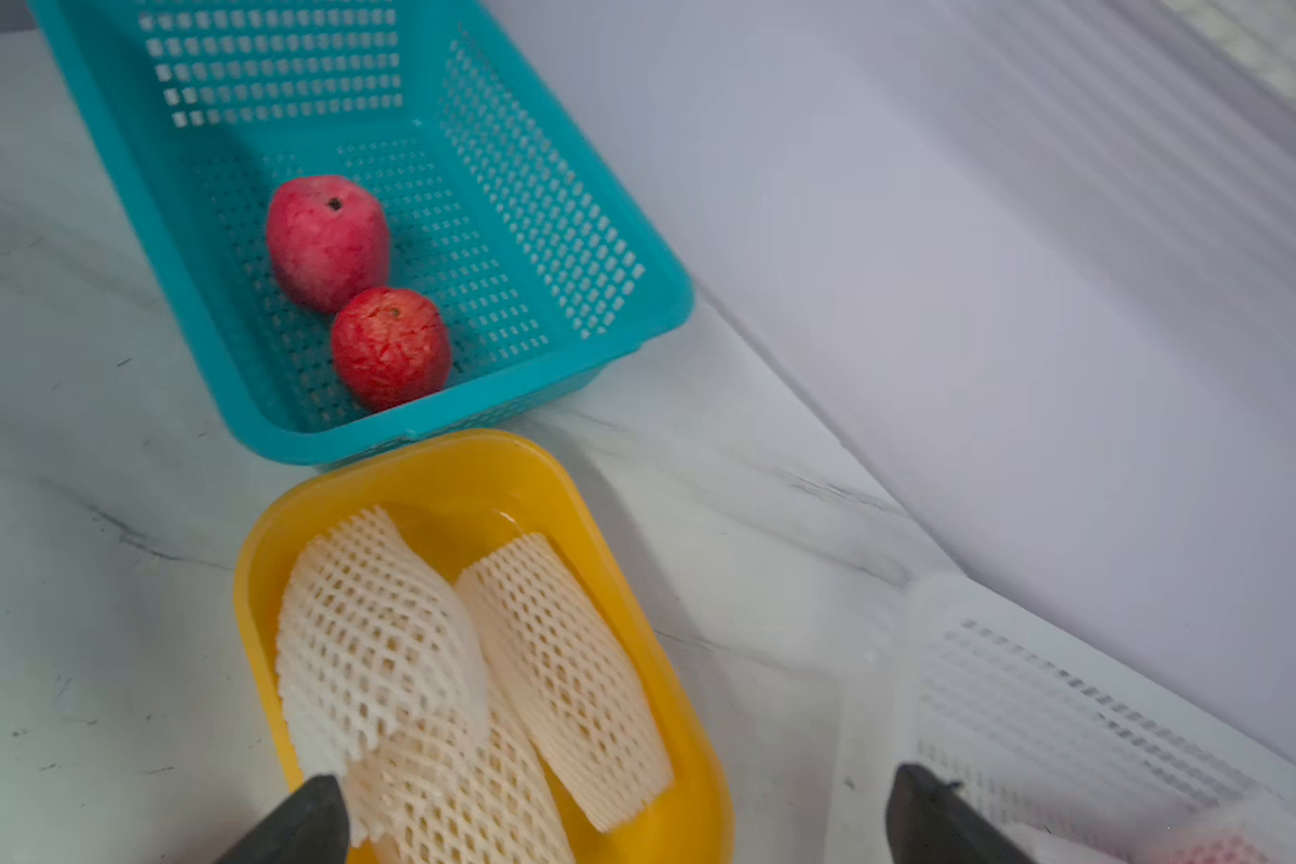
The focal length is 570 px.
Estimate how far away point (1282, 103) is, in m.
0.268
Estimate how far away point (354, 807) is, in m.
0.215
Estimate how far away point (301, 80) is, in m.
0.427
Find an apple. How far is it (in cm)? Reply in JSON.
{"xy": [324, 218], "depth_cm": 33.3}
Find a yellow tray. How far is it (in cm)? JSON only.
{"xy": [471, 490], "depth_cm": 34.3}
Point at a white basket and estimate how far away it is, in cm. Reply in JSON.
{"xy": [1075, 747], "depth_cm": 37.5}
